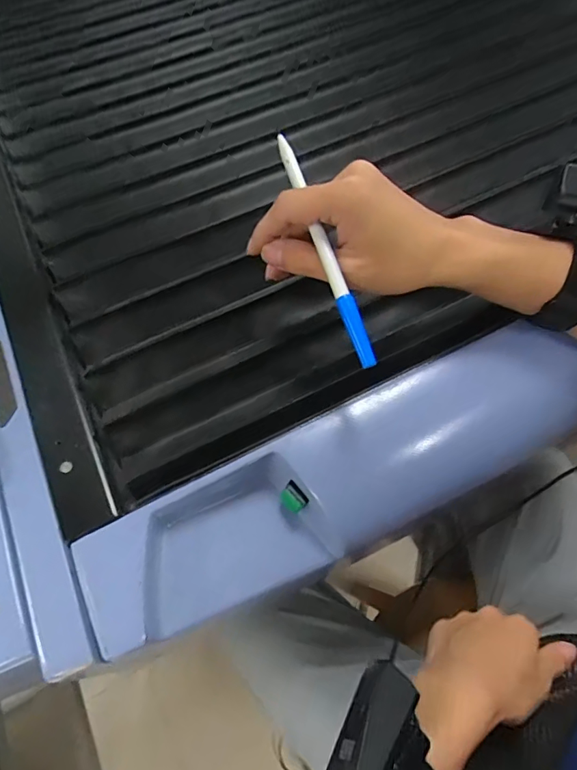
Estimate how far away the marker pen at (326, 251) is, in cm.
30.2
